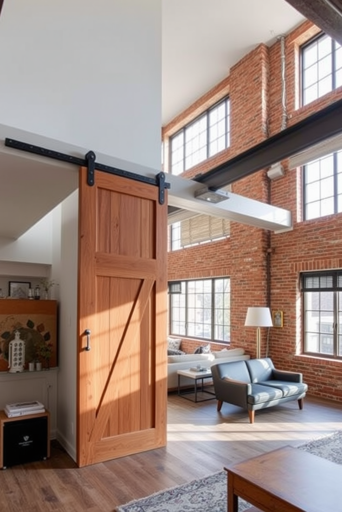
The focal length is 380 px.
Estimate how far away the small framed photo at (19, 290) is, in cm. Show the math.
Edges: (8, 288), (30, 288)
Physical size ≈ 37.2 cm
Size in pixels = 30 − 8 = 22 px
Depth = focal length × physical size ÷ size in pixels = 380 × 37.2 ÷ 22 = 642.5 cm
